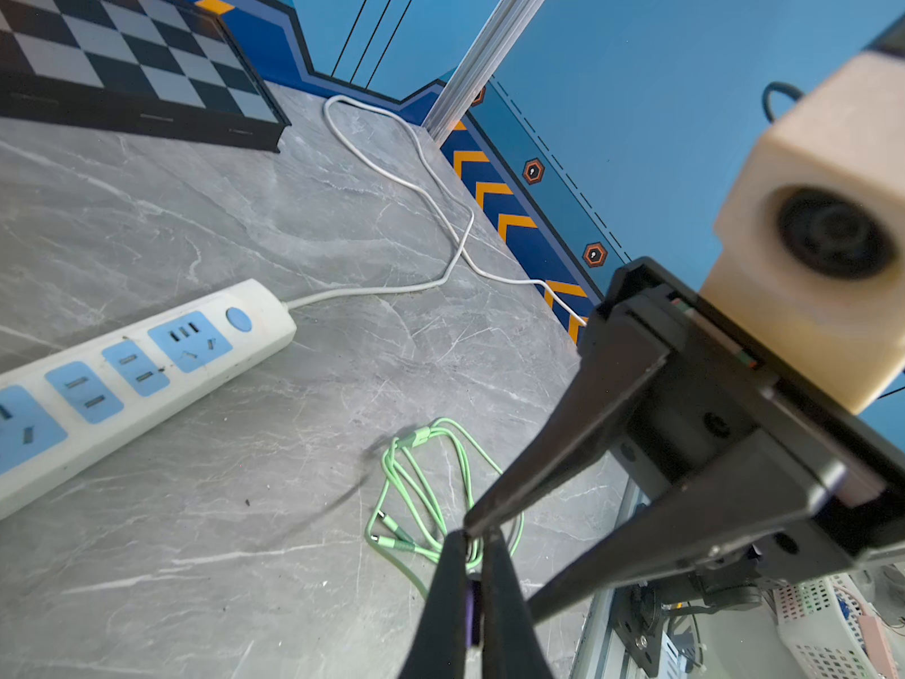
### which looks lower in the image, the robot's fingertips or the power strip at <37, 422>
the robot's fingertips

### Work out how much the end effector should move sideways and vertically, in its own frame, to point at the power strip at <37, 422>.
left: 0.208 meters, down: 0.029 meters

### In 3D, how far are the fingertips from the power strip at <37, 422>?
roughly 0.225 meters

